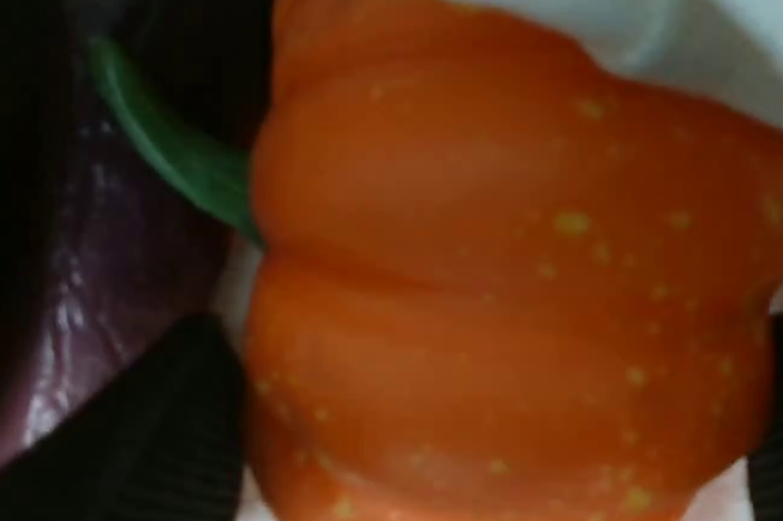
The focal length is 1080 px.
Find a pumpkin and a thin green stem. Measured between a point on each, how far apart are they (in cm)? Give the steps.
Pumpkin: at (532, 222), depth ~ 8.6 cm
Thin green stem: at (166, 142), depth ~ 12.0 cm
Offset across the image ~ 3.9 cm
Depth offset = 12.0 - 8.6 = 3.4 cm
Distance = sqrt(offset across the image**2 + depth offset**2) = sqrt(3.9**2 + 3.4**2) = 5.2 cm
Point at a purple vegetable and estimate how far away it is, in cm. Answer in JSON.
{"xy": [77, 257], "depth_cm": 12.5}
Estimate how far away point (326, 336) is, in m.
0.090
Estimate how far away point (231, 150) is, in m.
0.124
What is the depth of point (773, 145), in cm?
9.4
